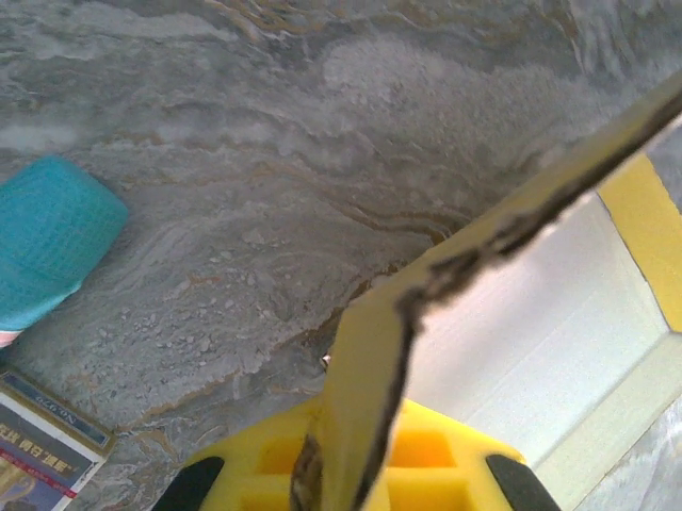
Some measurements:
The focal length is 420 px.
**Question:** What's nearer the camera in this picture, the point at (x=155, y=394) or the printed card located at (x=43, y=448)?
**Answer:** the printed card located at (x=43, y=448)

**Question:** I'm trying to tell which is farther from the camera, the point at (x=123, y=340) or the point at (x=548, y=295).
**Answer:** the point at (x=548, y=295)

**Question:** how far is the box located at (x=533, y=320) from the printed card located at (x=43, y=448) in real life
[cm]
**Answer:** 24.7 cm

